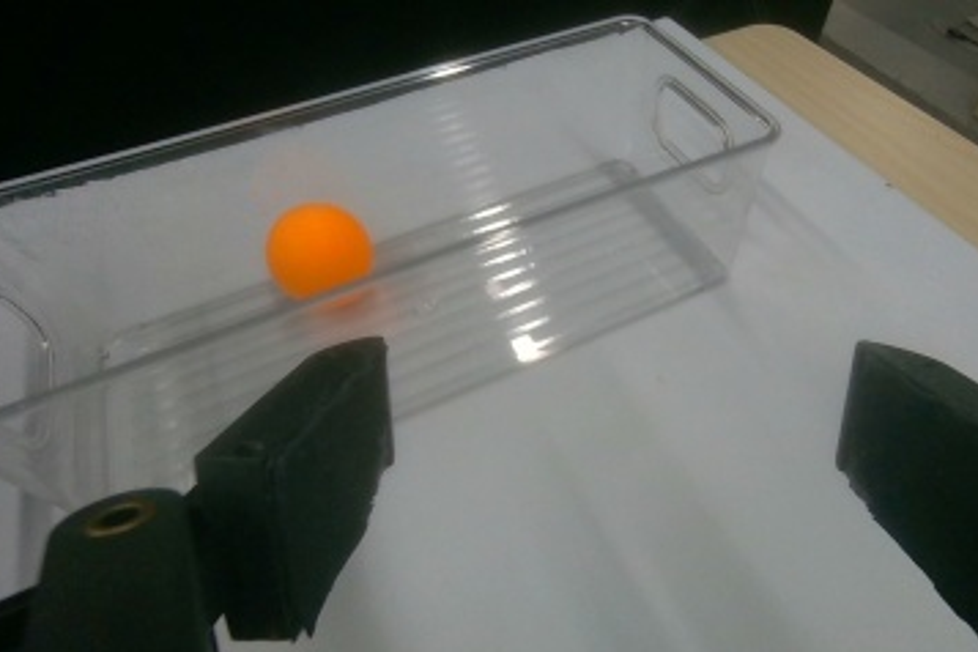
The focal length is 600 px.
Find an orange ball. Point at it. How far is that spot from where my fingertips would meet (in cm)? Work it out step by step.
Where the fingertips would meet: pixel (607, 363), depth ≈ 11.2 cm
Orange ball: pixel (319, 247), depth ≈ 22.5 cm
Forward = object depth − fingertip depth = 22.5 − 11.2 = 11.3 cm
Right of the fingertips ≈ -10.0 cm
Down from the fingertips ≈ -3.7 cm
Straight-line distance = √(forward² + right² + down²) = √(11.3² + (-10.0)² + (-3.7)²) = 15.5 cm
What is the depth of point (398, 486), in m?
0.206
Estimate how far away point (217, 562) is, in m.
0.064
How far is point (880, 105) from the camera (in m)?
0.372
